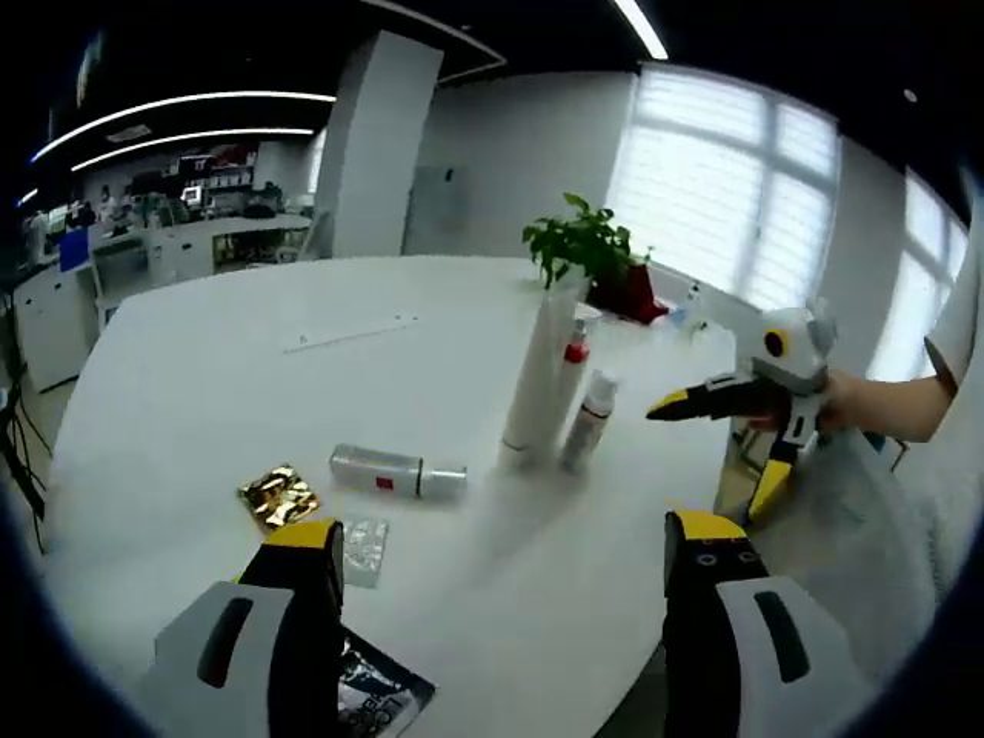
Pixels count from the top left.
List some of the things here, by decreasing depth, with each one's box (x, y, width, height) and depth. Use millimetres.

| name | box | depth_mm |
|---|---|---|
| green potted plant | [523, 192, 143, 132] | 924 |
| tall white bottle | [501, 272, 83, 195] | 297 |
| gold foil packet | [238, 464, 82, 65] | 222 |
| clear plastic packet | [343, 518, 46, 71] | 221 |

